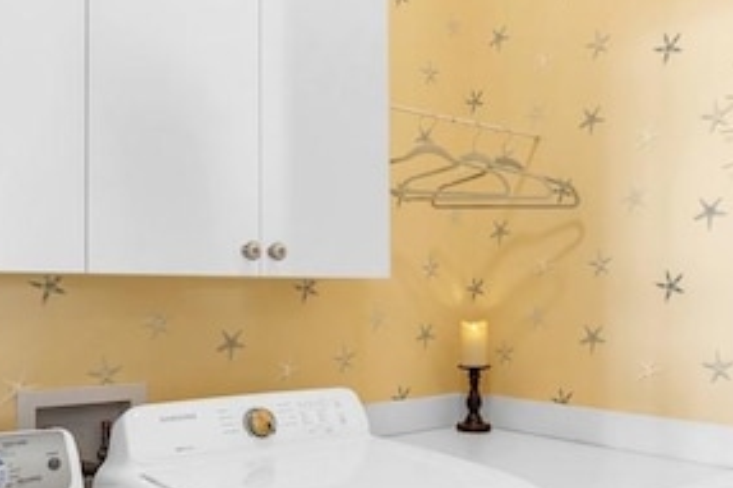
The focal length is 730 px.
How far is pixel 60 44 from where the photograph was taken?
1.31 m

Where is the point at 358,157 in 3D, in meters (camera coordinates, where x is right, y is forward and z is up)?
(-0.02, 1.74, 0.20)

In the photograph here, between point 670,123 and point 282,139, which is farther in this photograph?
point 670,123

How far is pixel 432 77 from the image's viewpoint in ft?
7.96

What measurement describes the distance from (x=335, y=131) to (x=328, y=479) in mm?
777

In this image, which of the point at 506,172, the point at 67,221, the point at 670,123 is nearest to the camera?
the point at 67,221

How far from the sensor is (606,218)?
2095 mm

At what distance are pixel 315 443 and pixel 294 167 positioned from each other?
639 millimetres

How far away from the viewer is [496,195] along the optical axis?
2382 mm

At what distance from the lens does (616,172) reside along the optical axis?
2080 millimetres

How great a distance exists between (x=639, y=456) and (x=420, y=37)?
4.71 ft

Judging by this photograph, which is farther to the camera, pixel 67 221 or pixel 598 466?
pixel 598 466

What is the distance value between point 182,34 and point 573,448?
1.47m

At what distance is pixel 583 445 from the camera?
206 cm

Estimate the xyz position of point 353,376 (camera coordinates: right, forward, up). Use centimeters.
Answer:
(-4, 214, -40)

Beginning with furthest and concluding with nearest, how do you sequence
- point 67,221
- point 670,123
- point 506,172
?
1. point 506,172
2. point 670,123
3. point 67,221

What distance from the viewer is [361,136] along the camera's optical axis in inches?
68.6

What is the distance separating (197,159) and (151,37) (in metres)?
0.24

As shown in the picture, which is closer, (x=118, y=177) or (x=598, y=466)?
(x=118, y=177)

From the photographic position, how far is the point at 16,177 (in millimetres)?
1253

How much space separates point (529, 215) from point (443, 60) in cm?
60

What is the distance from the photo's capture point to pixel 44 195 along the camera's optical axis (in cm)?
128

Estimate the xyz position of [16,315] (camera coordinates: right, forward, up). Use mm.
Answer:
(-752, 1570, -157)
